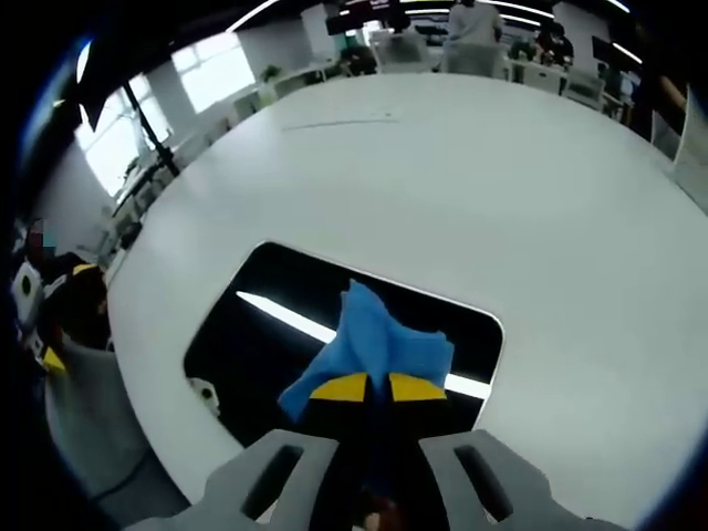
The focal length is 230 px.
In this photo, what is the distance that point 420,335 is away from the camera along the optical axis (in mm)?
115

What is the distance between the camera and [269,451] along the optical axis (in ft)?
0.165

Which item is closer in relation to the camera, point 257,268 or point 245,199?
point 257,268

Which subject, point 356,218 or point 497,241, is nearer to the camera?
point 497,241

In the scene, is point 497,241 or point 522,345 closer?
point 522,345

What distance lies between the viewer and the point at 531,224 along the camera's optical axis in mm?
172

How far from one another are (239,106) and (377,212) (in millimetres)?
5051

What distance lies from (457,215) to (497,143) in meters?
0.176

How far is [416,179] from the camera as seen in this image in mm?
234

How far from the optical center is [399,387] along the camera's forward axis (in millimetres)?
93

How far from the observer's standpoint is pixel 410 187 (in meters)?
0.227

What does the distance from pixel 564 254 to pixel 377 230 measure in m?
0.171

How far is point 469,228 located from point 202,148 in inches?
206.41

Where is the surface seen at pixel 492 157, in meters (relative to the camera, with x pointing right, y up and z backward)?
(0.158, 0.142, -0.237)

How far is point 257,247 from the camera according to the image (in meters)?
0.219

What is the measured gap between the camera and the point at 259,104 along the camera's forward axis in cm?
344.4

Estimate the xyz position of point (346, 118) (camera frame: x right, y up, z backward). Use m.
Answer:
(-0.040, 0.303, -0.395)

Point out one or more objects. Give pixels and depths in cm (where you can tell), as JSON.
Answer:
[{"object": "blue cloth", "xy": [371, 343], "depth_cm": 11.8}, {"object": "mirror", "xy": [254, 332]}]
